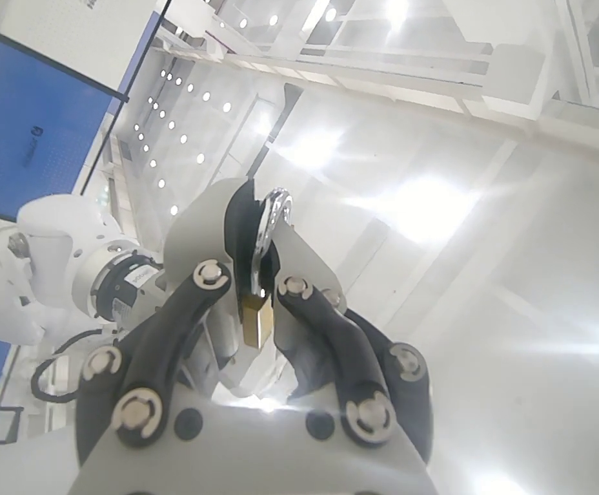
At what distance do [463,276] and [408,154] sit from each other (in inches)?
93.25

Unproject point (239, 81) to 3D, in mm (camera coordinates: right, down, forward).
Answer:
(-1674, -4726, 8235)

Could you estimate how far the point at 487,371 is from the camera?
4420 mm

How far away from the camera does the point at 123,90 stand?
249.4 centimetres

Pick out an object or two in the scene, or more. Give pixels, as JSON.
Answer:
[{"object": "silver shackle", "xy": [274, 214]}]

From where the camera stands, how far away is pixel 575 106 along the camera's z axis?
14.624 ft

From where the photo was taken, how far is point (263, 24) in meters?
7.19

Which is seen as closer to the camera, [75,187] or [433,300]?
[75,187]

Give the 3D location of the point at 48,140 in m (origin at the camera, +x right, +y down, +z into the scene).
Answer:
(-2.245, -0.939, 2.388)

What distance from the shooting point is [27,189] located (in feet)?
8.22

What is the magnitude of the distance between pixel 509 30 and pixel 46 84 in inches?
212.44

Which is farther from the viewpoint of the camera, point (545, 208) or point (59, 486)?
point (545, 208)

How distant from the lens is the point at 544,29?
3.59m

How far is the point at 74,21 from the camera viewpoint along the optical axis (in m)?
2.02

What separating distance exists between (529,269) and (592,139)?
2068mm

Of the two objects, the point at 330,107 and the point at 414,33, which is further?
the point at 330,107

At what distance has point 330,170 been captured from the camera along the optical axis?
21.482 ft

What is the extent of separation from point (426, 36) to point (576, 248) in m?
4.16
